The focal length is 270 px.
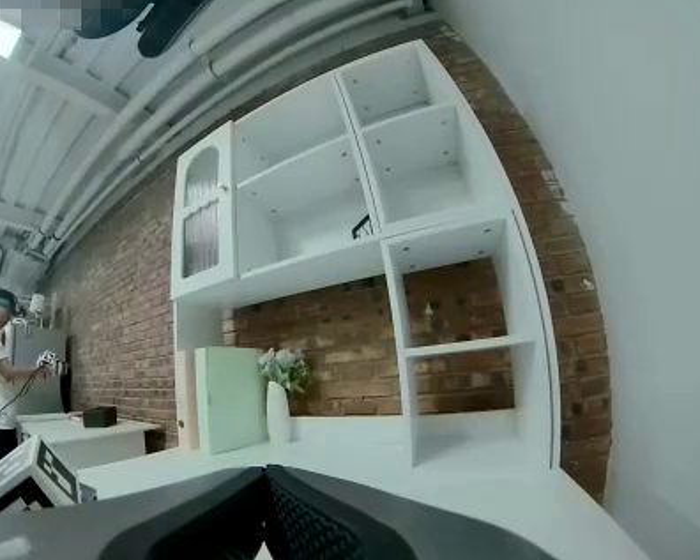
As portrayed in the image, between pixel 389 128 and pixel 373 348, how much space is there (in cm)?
65.0

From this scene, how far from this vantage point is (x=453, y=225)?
593 millimetres

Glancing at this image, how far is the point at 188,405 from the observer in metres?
0.639

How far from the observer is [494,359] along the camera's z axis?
2.524 ft

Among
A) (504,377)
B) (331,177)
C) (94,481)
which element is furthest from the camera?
(331,177)

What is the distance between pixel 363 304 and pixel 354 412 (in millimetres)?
364

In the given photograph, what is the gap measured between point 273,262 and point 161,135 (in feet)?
4.674

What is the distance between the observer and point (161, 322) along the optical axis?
1215 millimetres

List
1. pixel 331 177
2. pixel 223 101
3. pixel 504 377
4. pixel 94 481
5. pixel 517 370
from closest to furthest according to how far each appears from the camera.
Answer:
pixel 94 481, pixel 517 370, pixel 504 377, pixel 331 177, pixel 223 101

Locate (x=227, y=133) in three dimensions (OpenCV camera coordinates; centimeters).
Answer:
(-41.7, -57.0, 90.2)

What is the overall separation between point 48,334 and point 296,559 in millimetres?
3064

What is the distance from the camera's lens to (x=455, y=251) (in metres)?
0.718

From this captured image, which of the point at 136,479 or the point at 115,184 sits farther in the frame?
the point at 115,184

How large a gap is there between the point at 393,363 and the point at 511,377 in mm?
358

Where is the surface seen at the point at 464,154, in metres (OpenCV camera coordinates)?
(0.334, -0.361, 0.777)

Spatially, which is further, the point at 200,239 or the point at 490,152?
the point at 200,239

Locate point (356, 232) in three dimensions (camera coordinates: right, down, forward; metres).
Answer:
(0.022, -0.156, 0.907)

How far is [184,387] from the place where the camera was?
2.161 feet

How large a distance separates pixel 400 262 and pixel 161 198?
1646 millimetres

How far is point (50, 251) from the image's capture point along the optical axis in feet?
6.236

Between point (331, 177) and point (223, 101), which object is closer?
point (331, 177)

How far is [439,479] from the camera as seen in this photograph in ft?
1.374

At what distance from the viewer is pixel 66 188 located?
1.404 m
